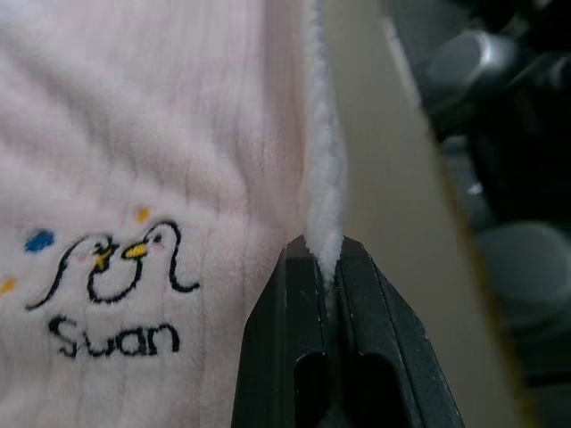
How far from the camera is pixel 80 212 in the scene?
0.384ft

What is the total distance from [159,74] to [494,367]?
0.544 ft

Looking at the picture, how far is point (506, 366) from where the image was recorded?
10.9cm

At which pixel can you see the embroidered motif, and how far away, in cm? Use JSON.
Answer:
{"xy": [108, 285], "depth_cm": 10.4}

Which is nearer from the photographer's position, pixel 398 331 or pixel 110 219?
pixel 398 331

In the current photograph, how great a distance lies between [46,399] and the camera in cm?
9.4

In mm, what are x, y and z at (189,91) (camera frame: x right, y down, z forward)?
(-39, -50, 143)

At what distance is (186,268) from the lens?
0.104 meters

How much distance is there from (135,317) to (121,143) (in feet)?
0.210

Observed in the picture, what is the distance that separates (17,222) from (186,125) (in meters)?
0.065

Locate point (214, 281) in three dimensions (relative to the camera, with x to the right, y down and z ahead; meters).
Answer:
(-0.020, 0.019, 0.101)

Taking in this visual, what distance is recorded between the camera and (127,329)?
0.320 feet

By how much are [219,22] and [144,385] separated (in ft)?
0.510

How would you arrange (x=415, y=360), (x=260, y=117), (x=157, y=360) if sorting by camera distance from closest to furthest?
(x=415, y=360), (x=157, y=360), (x=260, y=117)

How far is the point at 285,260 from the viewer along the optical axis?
0.075 m

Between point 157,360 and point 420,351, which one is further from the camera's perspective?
point 157,360

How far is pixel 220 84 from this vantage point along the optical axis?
0.145 m

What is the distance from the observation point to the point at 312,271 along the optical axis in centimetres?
7.2
